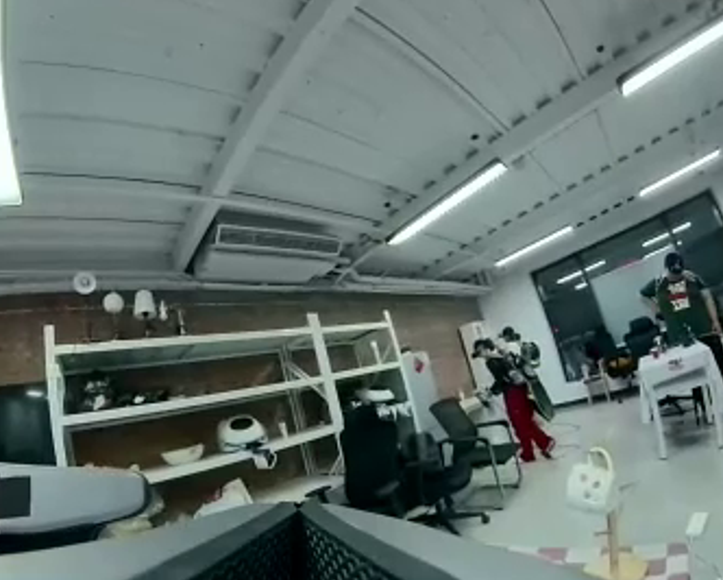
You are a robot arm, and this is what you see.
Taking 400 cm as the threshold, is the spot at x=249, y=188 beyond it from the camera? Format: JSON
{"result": false}
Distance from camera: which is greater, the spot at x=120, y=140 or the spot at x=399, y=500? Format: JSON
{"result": "spot at x=399, y=500"}
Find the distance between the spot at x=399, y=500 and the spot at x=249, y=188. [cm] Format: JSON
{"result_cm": 248}
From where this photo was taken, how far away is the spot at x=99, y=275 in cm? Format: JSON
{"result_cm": 208}
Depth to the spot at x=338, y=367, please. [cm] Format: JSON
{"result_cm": 346}
